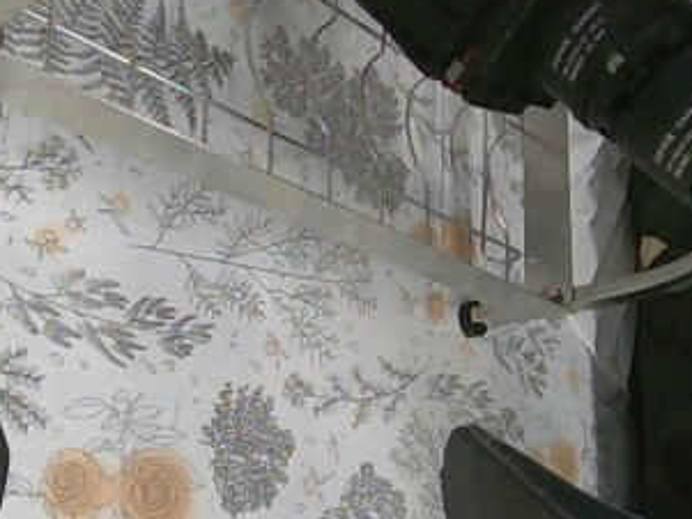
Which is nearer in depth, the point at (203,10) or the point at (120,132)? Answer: point at (120,132)
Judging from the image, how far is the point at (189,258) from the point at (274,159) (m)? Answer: 0.084
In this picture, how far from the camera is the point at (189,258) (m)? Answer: 0.414
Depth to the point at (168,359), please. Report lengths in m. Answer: 0.393
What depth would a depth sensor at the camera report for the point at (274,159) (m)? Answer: 0.471
